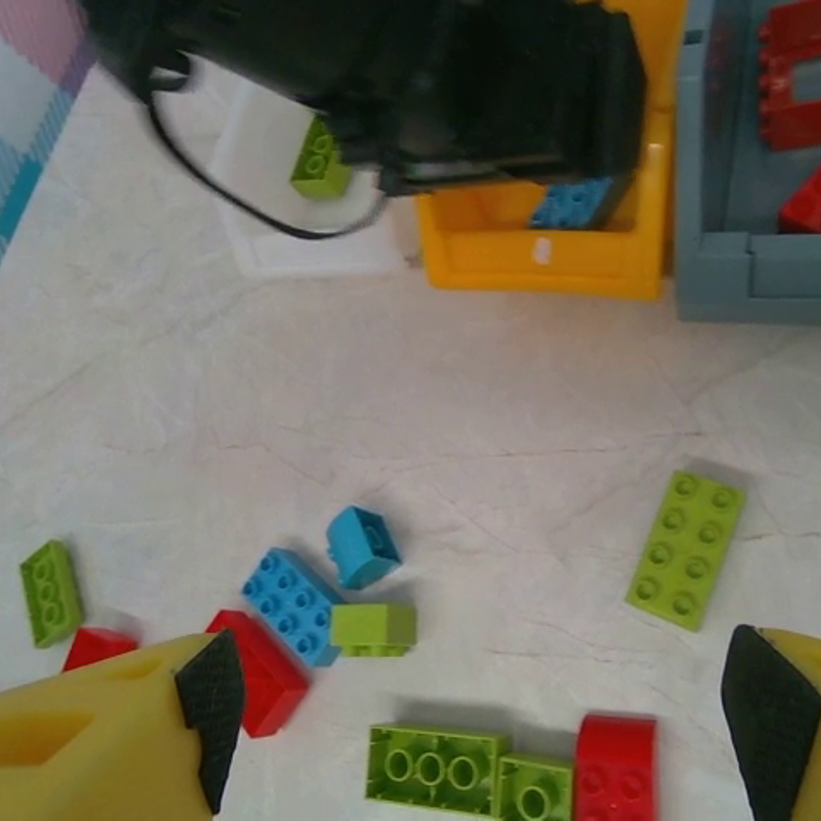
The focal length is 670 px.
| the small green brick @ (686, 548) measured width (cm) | 3 |
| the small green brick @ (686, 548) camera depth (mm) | 289 |
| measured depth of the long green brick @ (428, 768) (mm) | 302 |
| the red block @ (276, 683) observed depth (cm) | 34 |
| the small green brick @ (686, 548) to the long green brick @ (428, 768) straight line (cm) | 15 |
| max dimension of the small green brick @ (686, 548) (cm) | 6 |
